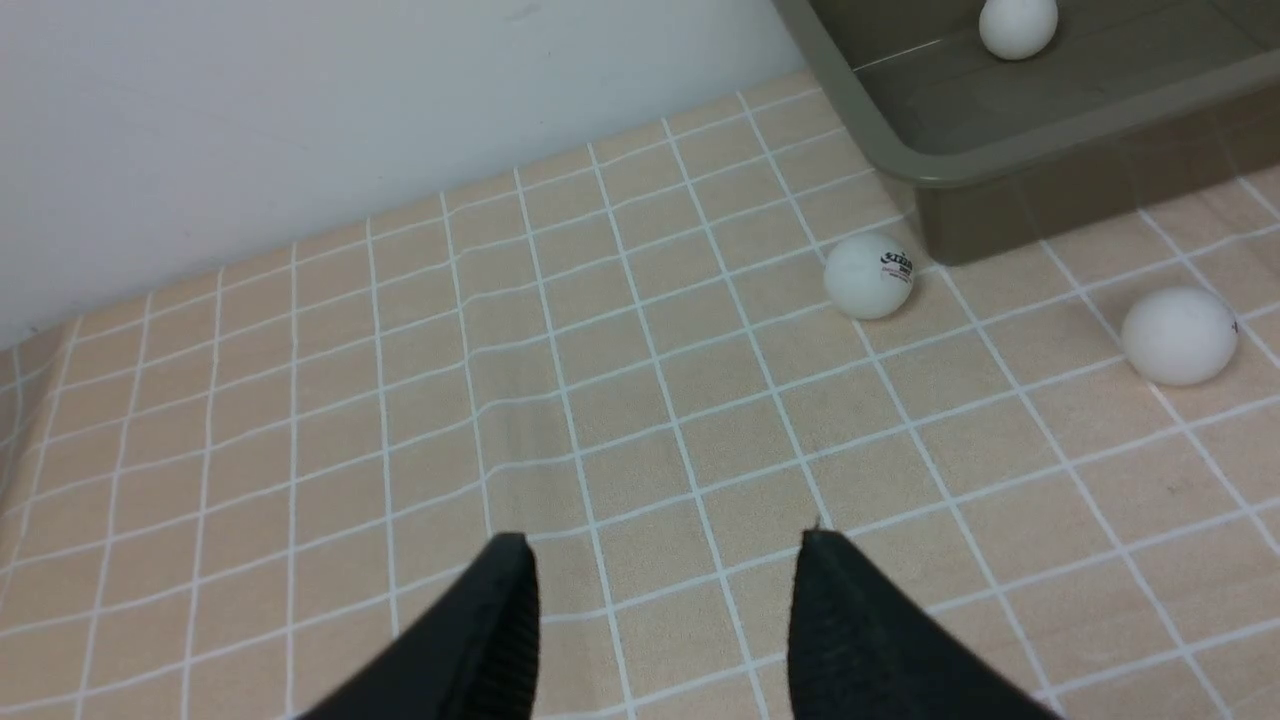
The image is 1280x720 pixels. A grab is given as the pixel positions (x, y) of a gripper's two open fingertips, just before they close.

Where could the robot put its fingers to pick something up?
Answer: [[1073, 372], [1261, 324]]

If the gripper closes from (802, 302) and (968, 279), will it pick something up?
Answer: No

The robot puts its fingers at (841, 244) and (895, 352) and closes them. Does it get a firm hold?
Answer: Yes

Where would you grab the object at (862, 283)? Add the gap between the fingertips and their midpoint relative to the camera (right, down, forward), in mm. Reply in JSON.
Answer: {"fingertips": [[829, 243], [897, 358]], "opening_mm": 78, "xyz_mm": [101, -34, 419]}

